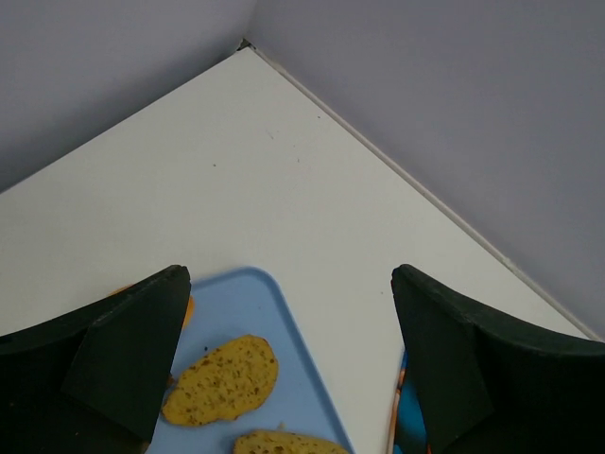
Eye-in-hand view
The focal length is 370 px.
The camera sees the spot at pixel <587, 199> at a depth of fifty-five centimetres.
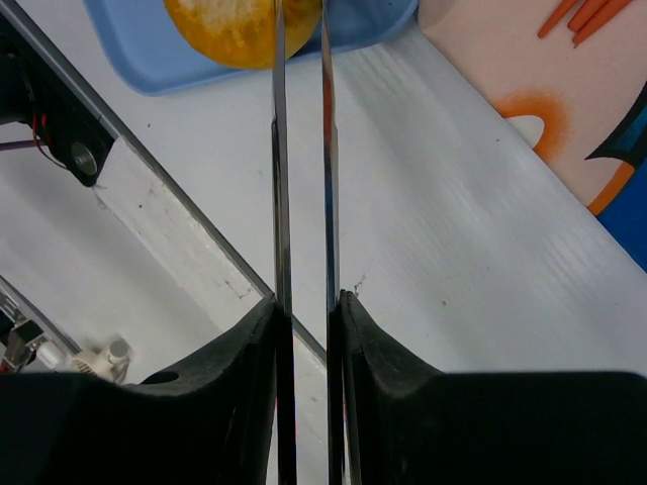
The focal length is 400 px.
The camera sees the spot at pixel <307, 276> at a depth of thirty centimetres.
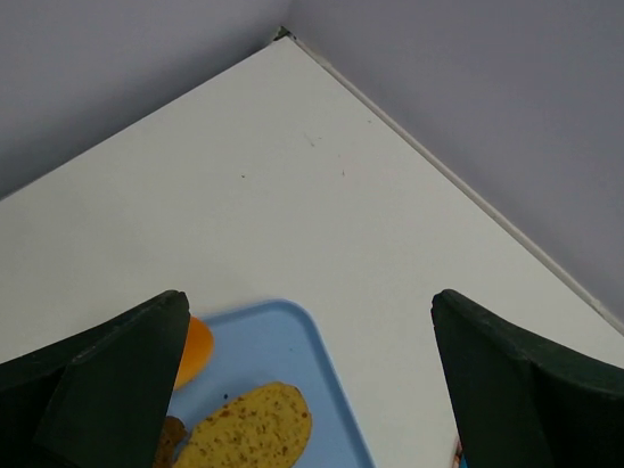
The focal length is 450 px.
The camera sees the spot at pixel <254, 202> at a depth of forty-five centimetres.
